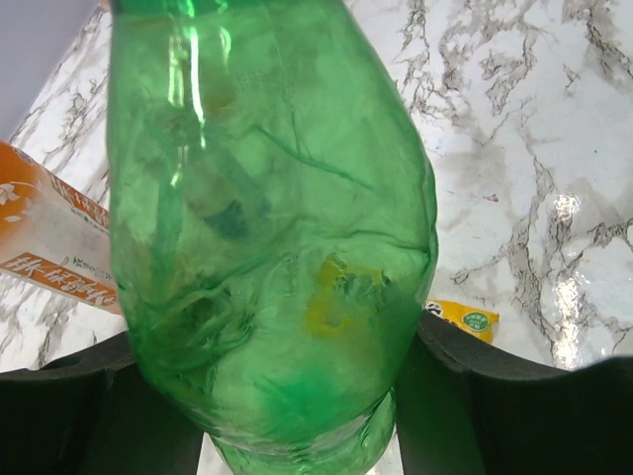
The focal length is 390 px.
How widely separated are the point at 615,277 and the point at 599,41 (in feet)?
0.698

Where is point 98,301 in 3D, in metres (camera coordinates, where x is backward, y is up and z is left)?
(-0.276, -0.042, 0.159)

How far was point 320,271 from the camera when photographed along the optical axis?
0.079m

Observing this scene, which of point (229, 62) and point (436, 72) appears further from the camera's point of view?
point (436, 72)

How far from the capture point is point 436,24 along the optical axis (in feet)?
1.261

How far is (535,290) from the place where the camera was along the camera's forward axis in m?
0.261

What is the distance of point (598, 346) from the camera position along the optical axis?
238 millimetres

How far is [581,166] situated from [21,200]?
36.5 centimetres

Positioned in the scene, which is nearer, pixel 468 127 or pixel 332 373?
pixel 332 373

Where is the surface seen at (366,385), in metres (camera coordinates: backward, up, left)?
(-0.091, -0.034, -0.011)

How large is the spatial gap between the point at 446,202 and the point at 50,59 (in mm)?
597

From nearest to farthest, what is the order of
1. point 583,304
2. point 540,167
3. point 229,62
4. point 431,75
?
1. point 229,62
2. point 583,304
3. point 540,167
4. point 431,75

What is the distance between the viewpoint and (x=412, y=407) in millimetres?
99

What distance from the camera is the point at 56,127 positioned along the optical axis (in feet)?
1.613

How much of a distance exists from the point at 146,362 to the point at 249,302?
23 mm

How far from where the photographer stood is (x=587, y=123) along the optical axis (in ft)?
0.981

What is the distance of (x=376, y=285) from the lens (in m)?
0.084

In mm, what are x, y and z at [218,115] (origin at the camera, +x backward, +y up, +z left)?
(-69, 23, 18)

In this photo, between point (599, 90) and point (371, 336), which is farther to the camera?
point (599, 90)

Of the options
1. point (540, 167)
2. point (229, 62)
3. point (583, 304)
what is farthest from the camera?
point (540, 167)

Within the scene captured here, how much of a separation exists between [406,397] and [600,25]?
1.284ft

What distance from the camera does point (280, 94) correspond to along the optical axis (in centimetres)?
7.2
